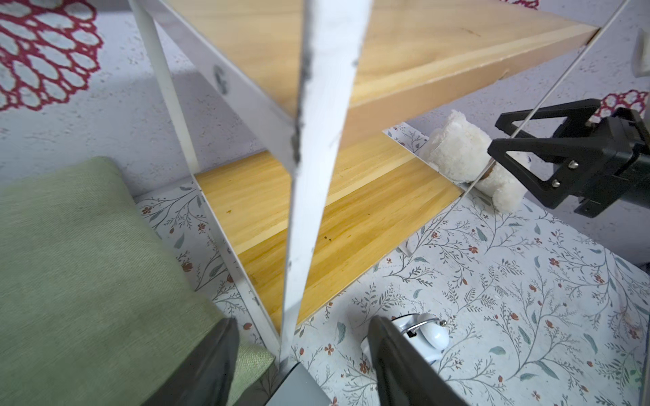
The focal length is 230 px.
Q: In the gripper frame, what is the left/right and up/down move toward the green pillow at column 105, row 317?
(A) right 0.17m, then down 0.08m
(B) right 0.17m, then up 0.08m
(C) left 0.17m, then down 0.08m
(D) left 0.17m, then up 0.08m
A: (C)
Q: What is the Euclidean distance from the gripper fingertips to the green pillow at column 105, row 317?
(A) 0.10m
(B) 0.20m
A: (B)
